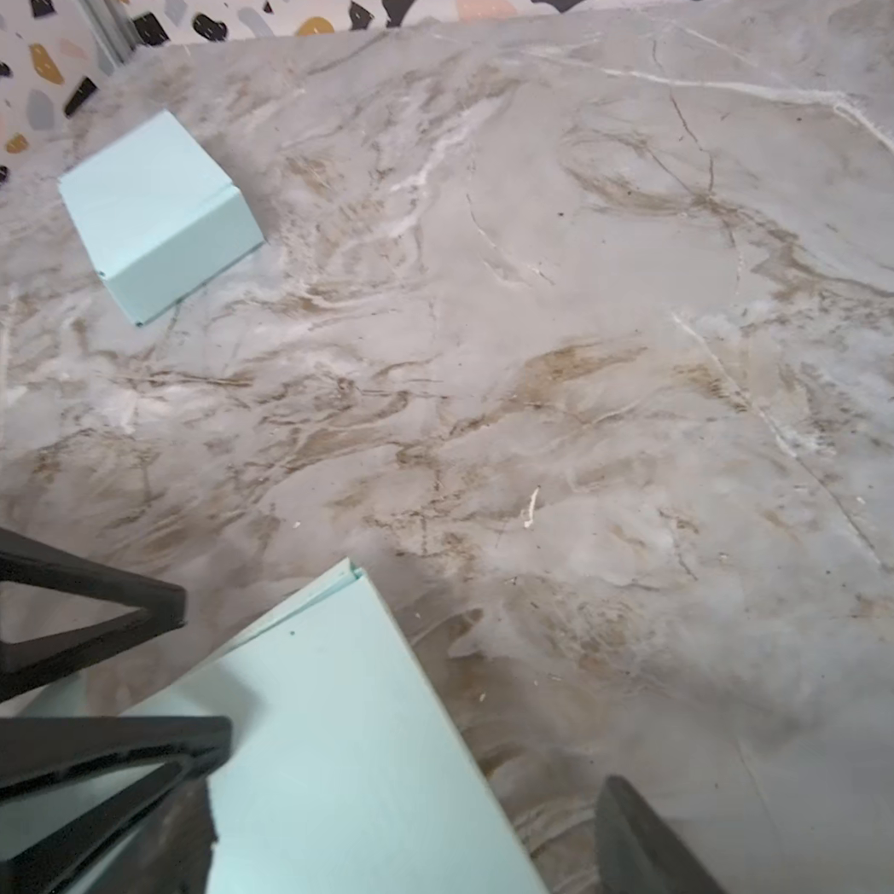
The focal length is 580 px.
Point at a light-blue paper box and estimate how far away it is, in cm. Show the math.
Position in the image: (163, 218)
Opposite edges: (91, 258), (222, 170)
Span in pixels = sqrt((222 - 91)^2 + (258 - 170)^2) = 158 px
Actual span: about 10.1 cm
Depth = focal length * actual span / span in pixels = 580 * 10.1 / 158 = 37.1 cm
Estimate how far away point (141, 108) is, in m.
0.578
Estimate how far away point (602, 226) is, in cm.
32.0
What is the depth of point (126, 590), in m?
0.205
